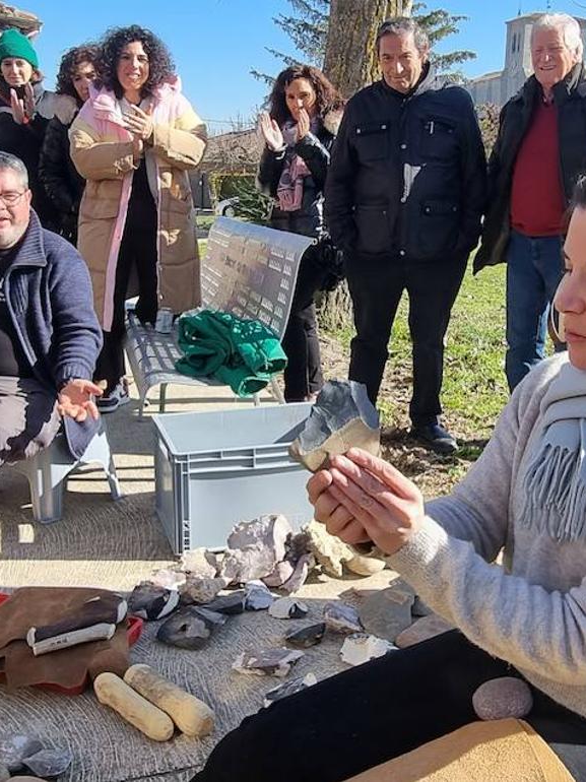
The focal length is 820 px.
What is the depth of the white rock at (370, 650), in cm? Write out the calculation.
Opposite edges: (341, 662), (391, 642)
True span ≈ 17.6 cm
Span in pixels = √((391 - 341)² + (662 - 642)²) = 54 px
Distance from the camera = focal length × true span / span in pixels = 820 × 17.6 / 54 = 267.3 cm
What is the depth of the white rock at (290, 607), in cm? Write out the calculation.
Opposite edges: (267, 609), (308, 609)
True span ≈ 14.8 cm
Span in pixels = 308 - 267 = 41 px
Distance from the camera = focal length × true span / span in pixels = 820 × 14.8 / 41 = 296.0 cm
